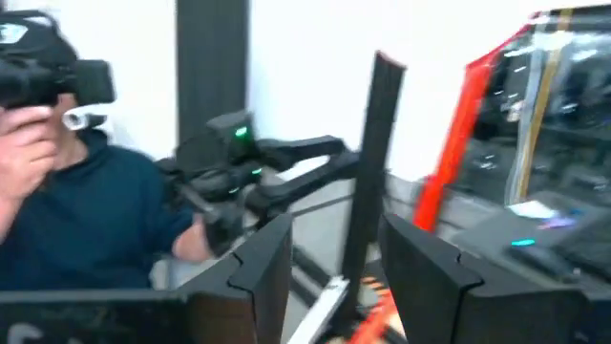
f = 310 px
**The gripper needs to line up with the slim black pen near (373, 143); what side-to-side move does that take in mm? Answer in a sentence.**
Laterally, the slim black pen near (373, 143) lies away from the gripper tips by 61 mm to the right.

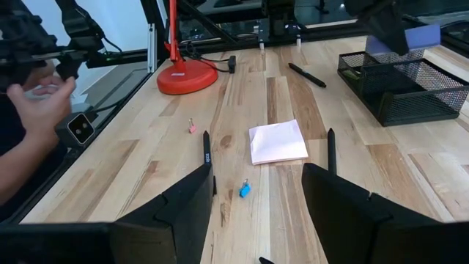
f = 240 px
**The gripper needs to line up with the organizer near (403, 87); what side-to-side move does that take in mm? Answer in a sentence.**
Laterally, the organizer near (403, 87) lies away from the gripper tips by 284 mm to the right.

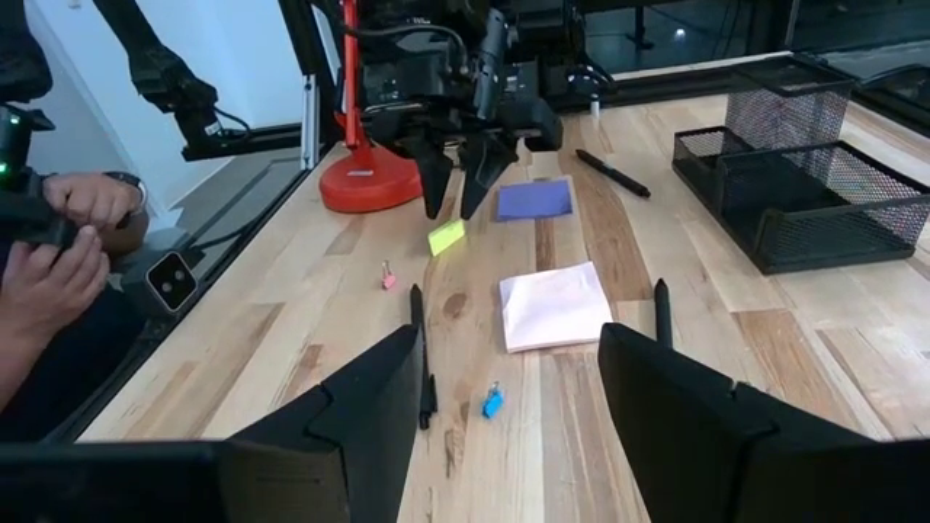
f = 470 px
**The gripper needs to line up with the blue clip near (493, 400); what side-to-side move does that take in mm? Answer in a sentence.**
Laterally, the blue clip near (493, 400) lies away from the gripper tips by 1 mm to the left.

